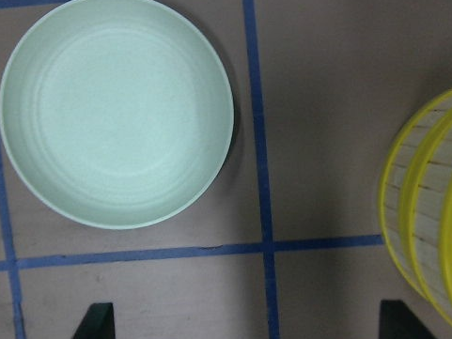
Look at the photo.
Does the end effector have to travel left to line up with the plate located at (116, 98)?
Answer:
Yep
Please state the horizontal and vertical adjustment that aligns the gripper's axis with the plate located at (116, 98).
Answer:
0.096 metres to the left and 0.084 metres up
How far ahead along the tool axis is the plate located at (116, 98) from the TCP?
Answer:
Roughly 0.239 metres
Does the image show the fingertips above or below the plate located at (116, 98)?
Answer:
Below
